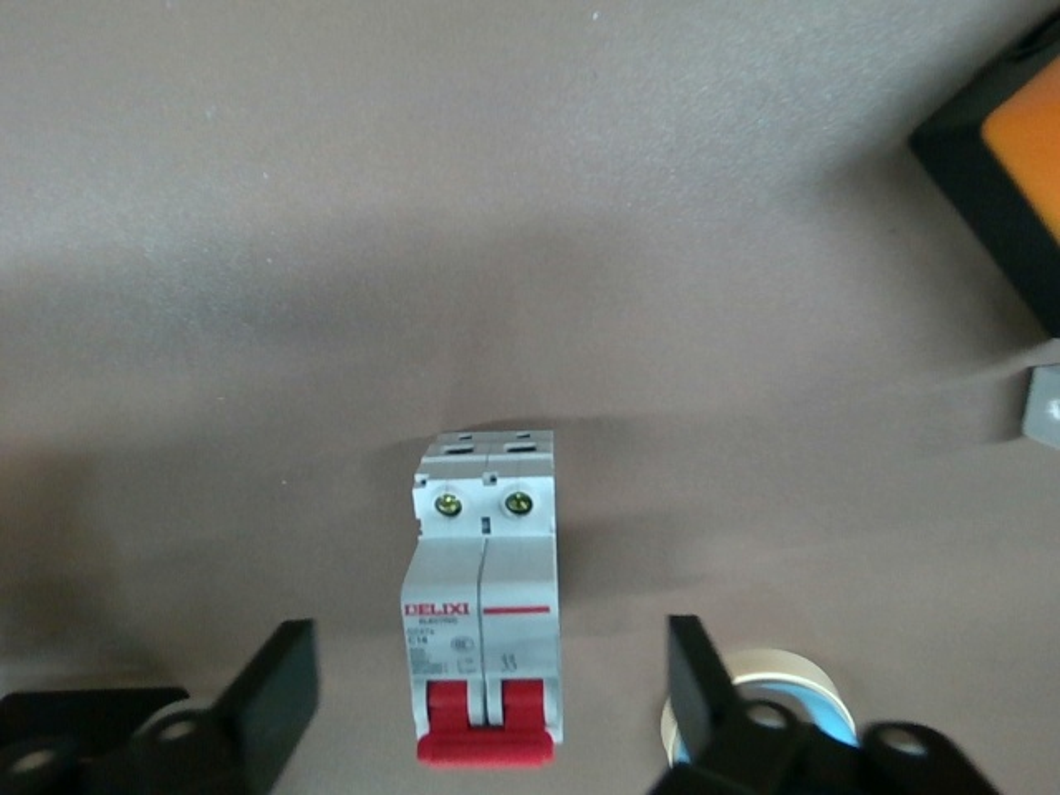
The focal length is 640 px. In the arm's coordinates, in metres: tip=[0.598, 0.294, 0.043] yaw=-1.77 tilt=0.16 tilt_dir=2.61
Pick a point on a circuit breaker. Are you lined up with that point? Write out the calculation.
Circuit breaker: pixel (484, 621)
Spot straight below the gripper: (492, 633)
Error right in the image ≈ -0.001 m
Error up in the image ≈ 0.013 m
Image right, in the arm's axes = (cos(yaw), sin(yaw)) = (cos(-1.77), sin(-1.77)) = (-0.198, -0.980)
Image up, in the arm's axes = (-sin(yaw), cos(yaw)) = (0.980, -0.198)
Move = error right × image right + error up × image up = -0.001 × (-0.198, -0.980) + 0.013 × (0.980, -0.198) = (0.013, -0.002) m
Goal = tip + move = (0.598, 0.294) + (0.013, -0.002) = (0.611, 0.292) m
Distance to move = √(0.013² + (-0.002)²) = 0.013 m
Lined up (within 0.02 m)? 0.013 < 0.02, so yes
